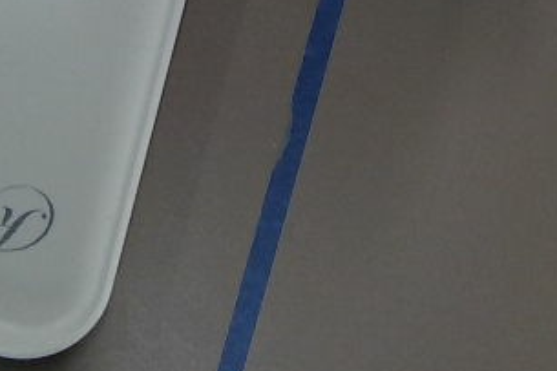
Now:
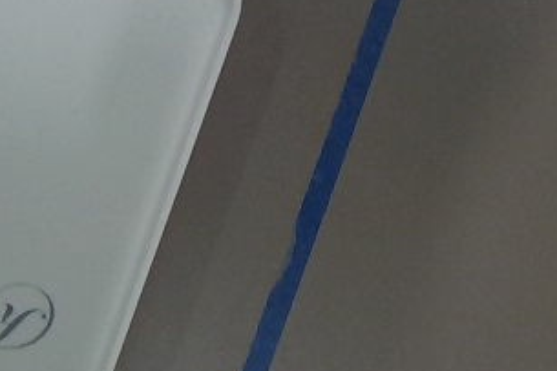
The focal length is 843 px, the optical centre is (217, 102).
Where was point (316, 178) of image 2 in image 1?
[308, 53]
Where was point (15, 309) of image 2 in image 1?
[14, 212]
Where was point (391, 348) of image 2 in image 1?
[397, 218]
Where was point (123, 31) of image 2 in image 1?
out of view
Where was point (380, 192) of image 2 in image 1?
[375, 63]
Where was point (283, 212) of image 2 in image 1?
[277, 92]
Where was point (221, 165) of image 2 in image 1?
[209, 49]
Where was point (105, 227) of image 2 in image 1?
[96, 122]
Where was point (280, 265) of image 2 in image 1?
[278, 146]
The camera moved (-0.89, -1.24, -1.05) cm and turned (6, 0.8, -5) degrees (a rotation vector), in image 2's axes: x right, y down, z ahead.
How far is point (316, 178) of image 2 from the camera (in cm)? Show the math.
In image 1: (308, 53)
Lens distortion: small
Without the rotation = (308, 53) rotated by (-6, -0.8, 5) degrees = (296, 149)
Shift in y = 149 - 178 = -29 px
Pixels from centre = 149 - 102 = 47 px
Depth = (focal length · move down - pixels from centre · move ahead) / shift = (843 · (-1.24) - 47 · (-1.05)) / (-29) = (-1045.32 - (-49.35)) / (-29) = -995.97 / (-29) = 34.3 cm
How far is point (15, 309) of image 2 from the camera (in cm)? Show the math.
In image 1: (14, 212)
Lens distortion: small
Without the rotation = (14, 212) rotated by (-6, -0.8, 5) degrees = (-15, 285)
Shift in x = -15 - 15 = -30 px
Pixels from centre = -15 - 217 = -232 px
Depth = (focal length · move right - pixels from centre · move ahead) / shift = (843 · (-0.89) - (-232) · (-1.05)) / (-30) = (-750.27 - 243.6) / (-30) = -993.87 / (-30) = 33.1 cm
